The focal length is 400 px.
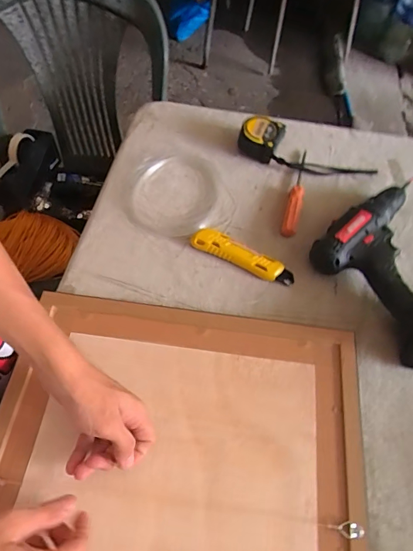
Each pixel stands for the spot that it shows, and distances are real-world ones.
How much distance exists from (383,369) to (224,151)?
40.8 cm

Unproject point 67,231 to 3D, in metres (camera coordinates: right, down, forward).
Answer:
(-0.339, -0.106, 0.983)

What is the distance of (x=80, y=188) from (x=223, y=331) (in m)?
0.74

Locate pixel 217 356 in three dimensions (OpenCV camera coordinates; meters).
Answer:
(0.013, 0.095, 0.475)

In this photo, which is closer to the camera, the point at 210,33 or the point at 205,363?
the point at 205,363

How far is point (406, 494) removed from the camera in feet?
1.36

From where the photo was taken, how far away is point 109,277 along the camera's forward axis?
53.6 cm

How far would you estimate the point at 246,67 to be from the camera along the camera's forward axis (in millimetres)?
2133

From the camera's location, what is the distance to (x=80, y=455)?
395mm

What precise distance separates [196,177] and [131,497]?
44.9cm

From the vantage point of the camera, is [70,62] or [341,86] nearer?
[70,62]

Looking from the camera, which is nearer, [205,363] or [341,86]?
[205,363]

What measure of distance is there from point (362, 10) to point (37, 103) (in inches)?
67.45

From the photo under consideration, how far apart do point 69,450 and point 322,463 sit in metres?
0.26

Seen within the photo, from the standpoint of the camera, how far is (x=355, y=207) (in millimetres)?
572

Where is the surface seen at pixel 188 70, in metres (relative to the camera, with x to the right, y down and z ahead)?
(-0.095, -1.049, 2.065)

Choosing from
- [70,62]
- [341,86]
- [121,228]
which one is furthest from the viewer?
[341,86]

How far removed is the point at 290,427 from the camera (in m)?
0.44

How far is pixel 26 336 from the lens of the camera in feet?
1.13

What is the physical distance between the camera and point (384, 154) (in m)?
0.66

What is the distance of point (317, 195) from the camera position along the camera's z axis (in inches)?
24.28

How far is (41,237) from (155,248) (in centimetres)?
49.2

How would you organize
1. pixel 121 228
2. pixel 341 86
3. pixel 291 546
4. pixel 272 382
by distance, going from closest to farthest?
pixel 291 546 < pixel 272 382 < pixel 121 228 < pixel 341 86
